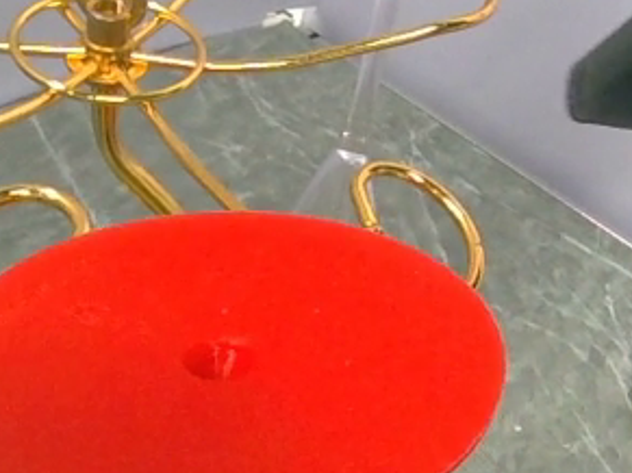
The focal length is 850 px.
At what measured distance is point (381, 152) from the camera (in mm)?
813

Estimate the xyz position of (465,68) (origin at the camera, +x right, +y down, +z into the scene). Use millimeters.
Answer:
(151, -167, 901)

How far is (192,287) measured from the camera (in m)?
0.126

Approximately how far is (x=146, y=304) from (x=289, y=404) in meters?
0.030

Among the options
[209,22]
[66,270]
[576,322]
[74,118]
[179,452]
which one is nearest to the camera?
[179,452]

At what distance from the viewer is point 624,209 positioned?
83.2 centimetres

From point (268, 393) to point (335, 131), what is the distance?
28.63 inches

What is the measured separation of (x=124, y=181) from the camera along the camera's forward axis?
284 millimetres

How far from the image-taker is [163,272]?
0.420 ft

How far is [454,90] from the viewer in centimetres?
91.9

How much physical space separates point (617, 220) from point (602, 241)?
75 millimetres

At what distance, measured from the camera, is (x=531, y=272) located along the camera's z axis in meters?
0.723

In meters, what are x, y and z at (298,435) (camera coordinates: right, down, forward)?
(-0.002, 0.023, 0.097)

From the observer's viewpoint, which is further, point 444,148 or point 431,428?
point 444,148

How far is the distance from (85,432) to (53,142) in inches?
26.45

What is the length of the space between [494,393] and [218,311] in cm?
4.2

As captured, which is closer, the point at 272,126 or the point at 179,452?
the point at 179,452

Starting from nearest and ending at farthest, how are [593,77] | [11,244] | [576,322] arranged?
[593,77] → [11,244] → [576,322]

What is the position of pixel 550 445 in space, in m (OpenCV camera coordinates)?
(0.163, 0.146, 0.584)

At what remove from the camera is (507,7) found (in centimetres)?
84.5

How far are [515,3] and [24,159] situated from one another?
0.471 m

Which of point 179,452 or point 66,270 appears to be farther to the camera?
point 66,270

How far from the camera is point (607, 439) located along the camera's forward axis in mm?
599
